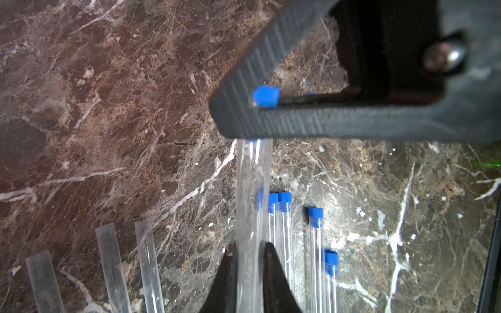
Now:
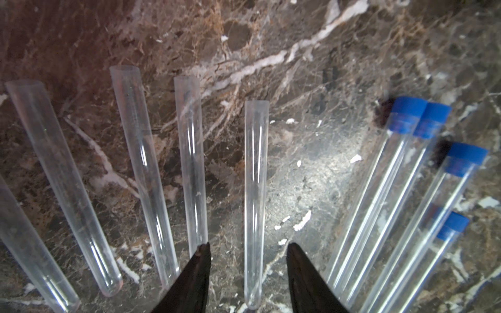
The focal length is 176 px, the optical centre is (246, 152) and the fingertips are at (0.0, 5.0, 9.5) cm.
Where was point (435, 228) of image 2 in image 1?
[325, 268]
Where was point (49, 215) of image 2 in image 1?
out of view
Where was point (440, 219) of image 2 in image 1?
[324, 259]
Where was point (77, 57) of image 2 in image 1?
[74, 226]
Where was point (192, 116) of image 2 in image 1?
[148, 241]
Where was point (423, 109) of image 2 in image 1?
[277, 197]
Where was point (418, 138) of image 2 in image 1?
[283, 213]
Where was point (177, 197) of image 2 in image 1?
[142, 307]
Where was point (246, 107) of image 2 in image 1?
[182, 225]
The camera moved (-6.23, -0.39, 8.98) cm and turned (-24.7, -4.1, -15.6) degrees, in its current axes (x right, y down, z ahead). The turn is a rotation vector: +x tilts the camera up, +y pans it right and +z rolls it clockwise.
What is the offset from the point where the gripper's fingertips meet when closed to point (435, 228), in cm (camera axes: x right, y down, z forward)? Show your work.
In image 1: (325, 268)
Lens distortion: small
Without the rotation = (325, 268) rotated by (24.7, 4.1, 15.6) degrees = (305, 196)
Parallax in x = 305 − 435 = -130 px
Pixels from centre = 305 − 246 = 59 px
Depth = (focal length × move right − pixels from centre × move ahead) ÷ parallax = (176 × (-6.23) − 59 × 8.98) ÷ (-130) = (-1096.48 − 529.82) ÷ (-130) = -1626.3 ÷ (-130) = 12.5 cm
Right of the camera ≈ 13.5 cm
Down from the camera ≈ 5.1 cm
From the fingertips = (right, down, depth) − fingertips = (13.5, 5.1, 12.5) − (0.0, 5.0, 9.5) = (13.5, 0.1, 3.0) cm
Between the fingers? no
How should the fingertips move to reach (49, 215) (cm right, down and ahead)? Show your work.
In image 1: out of view, so can't triangulate
Depth ≈ 13.1 cm
Right of the camera ≈ -14.8 cm
Down from the camera ≈ 4.5 cm
From the fingertips = (right, down, depth) − fingertips = (-14.8, 4.5, 13.1) − (0.0, 5.0, 9.5) = (-14.8, -0.5, 3.6) cm
Between the fingers? no
